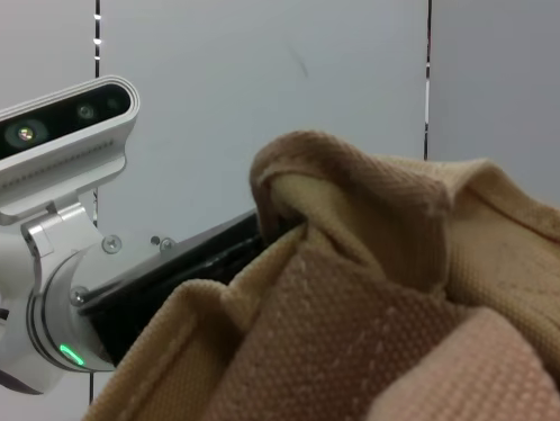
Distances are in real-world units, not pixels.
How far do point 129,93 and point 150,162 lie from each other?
0.465 meters

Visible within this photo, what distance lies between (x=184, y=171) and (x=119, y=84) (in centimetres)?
47.5

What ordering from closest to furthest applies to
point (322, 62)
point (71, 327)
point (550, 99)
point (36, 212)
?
point (71, 327)
point (36, 212)
point (550, 99)
point (322, 62)

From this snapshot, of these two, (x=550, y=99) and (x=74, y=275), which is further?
(x=550, y=99)

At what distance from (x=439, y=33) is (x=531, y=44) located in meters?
0.159

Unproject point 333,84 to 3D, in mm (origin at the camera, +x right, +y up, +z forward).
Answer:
(66, 155, 837)

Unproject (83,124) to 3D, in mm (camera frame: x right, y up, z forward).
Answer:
(-88, 39, 307)

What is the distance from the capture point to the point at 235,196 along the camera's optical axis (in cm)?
81.8

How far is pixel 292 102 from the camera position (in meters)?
0.824

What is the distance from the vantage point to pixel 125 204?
78.1cm

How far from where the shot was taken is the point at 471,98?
31.97 inches

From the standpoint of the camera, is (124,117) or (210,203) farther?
(210,203)

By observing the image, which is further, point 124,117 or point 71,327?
point 124,117

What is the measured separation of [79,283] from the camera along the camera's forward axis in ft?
0.855

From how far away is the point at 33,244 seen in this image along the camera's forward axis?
306mm

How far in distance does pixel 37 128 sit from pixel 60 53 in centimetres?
49.1

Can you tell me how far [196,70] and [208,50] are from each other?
28 mm

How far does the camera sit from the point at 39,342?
308mm

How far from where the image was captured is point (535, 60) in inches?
28.39

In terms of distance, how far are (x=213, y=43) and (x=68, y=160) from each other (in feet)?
1.681

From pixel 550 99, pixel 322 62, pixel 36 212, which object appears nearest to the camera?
pixel 36 212

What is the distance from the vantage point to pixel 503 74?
76.6 centimetres

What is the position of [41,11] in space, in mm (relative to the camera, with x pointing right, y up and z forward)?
(-257, 214, 735)
